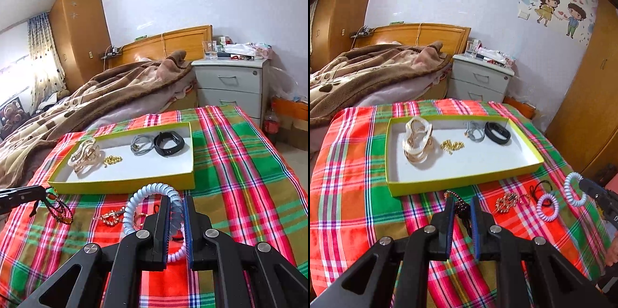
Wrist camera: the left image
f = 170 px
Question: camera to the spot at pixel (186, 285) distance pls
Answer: That's 12.9 centimetres.

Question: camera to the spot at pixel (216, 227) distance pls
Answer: That's 17.5 centimetres.

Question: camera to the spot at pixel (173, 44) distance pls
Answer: That's 123.4 centimetres.

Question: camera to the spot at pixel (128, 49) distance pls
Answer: That's 164.2 centimetres.

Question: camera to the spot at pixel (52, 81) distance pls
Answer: That's 211.9 centimetres.

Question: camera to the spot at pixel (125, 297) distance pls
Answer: That's 4.0 centimetres.

